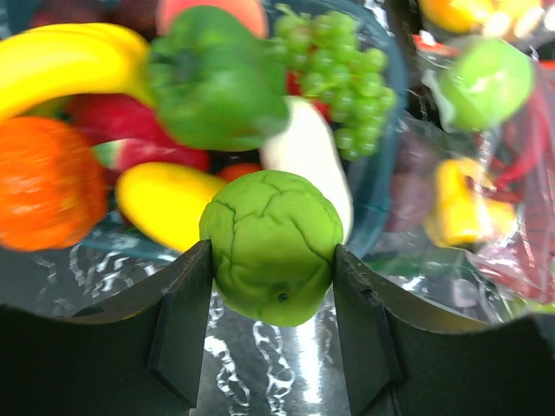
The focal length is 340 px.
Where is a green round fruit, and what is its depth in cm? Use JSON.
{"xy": [270, 238], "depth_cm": 12.9}
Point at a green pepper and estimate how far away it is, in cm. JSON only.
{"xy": [217, 87], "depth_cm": 17.7}
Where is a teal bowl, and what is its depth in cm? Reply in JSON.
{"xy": [375, 189], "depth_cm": 28.0}
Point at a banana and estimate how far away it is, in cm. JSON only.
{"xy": [61, 52], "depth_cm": 19.1}
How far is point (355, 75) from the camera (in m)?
0.262
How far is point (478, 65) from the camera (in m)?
0.294
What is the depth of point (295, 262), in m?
0.131
